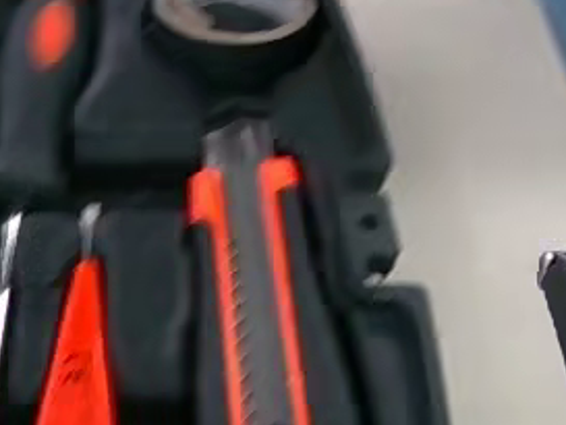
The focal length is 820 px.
The picture puts the surface at (x=117, y=154) at a depth of 9 inches.
The picture puts the surface at (x=436, y=59) at a depth of 12 inches.
The picture puts the surface at (x=102, y=260) at a depth of 8 inches.
The picture puts the surface at (x=202, y=193) at a depth of 9 inches.
The picture puts the surface at (x=459, y=15) at a depth of 12 inches.
The picture puts the surface at (x=23, y=214) at a depth of 8 inches.
The camera is separated from the surface at (x=320, y=32) by 10 inches.
Measured point to point, the surface at (x=459, y=15) and the surface at (x=202, y=193) are 6 inches apart.
